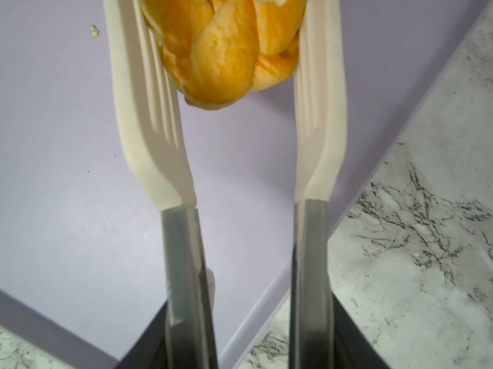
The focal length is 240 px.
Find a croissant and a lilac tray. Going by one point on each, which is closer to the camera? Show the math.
Croissant: at (223, 0), depth ≈ 8.2 cm
Lilac tray: at (43, 219), depth ≈ 15.5 cm
Comparison: 8.2 < 15.5
Closer: croissant
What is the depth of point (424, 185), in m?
0.172
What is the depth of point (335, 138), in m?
0.070
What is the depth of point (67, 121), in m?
0.149
